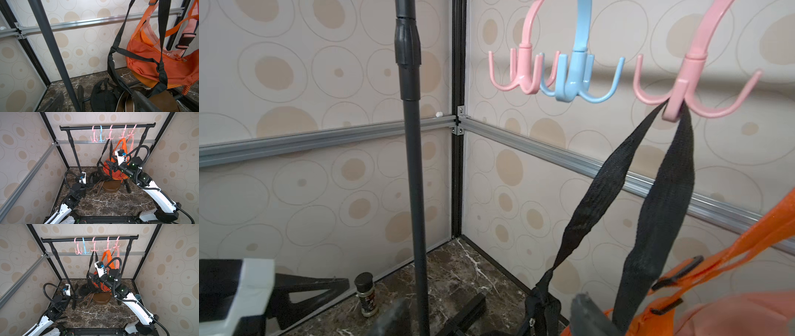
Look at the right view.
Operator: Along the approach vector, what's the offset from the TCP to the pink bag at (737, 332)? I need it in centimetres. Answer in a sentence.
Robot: Measured along the approach axis, the fingertips are short of the pink bag at (737, 332) by 10.4 centimetres.
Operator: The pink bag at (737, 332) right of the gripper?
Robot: Yes
